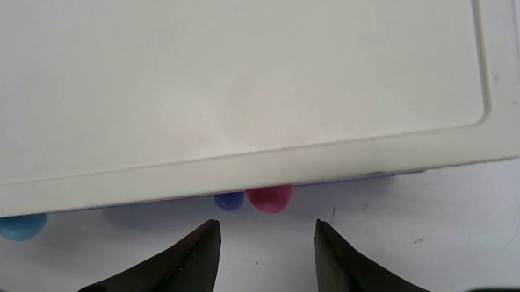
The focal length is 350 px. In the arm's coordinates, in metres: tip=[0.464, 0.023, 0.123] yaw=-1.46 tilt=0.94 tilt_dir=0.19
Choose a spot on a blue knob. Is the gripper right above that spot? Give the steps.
Blue knob: at (20, 228)
Where the gripper would land: (287, 218)
Error right in the picture ≈ -0.106 m
Error up in the picture ≈ -0.001 m
Picture right, in the arm's axes = (cos(yaw), sin(yaw)) = (cos(-1.46), sin(-1.46)) = (0.111, -0.994)
Picture up, in the arm's axes = (-sin(yaw), cos(yaw)) = (0.994, 0.111)
Move = error right × picture right + error up × picture up = -0.106 × (0.111, -0.994) + (-0.001) × (0.994, 0.111) = (-0.013, 0.105) m
Target = tip + move = (0.464, 0.023) + (-0.013, 0.105) = (0.451, 0.128) m
Distance to move = √((-0.013)² + 0.105²) = 0.106 m
Lined up (within 0.02 m)? 0.106 ≥ 0.02, so no
